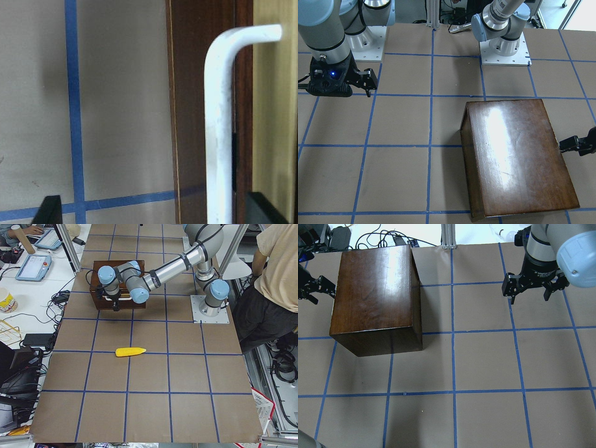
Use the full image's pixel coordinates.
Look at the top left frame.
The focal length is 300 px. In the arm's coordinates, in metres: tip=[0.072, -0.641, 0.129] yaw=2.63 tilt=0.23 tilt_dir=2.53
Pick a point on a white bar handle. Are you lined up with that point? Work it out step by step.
White bar handle: at (220, 142)
Where the gripper would land: (110, 133)
Gap right in the picture ≈ 0.025 m
Gap up in the picture ≈ 0.037 m (measured parallel to the ground, though from here the point appears below the landing spot)
Picture right, in the arm's axes = (cos(yaw), sin(yaw)) = (cos(2.63), sin(2.63)) = (-0.872, 0.490)
Picture up, in the arm's axes = (-sin(yaw), cos(yaw)) = (-0.490, -0.872)
Move = gap right × picture right + gap up × picture up = 0.025 × (-0.872, 0.490) + 0.037 × (-0.490, -0.872) = (-0.040, -0.020) m
Goal = tip + move = (0.072, -0.641) + (-0.040, -0.020) = (0.032, -0.661) m
Length of the move = √((-0.040)² + (-0.020)²) = 0.045 m
Lined up (within 0.02 m)? 0.045 ≥ 0.02, so no
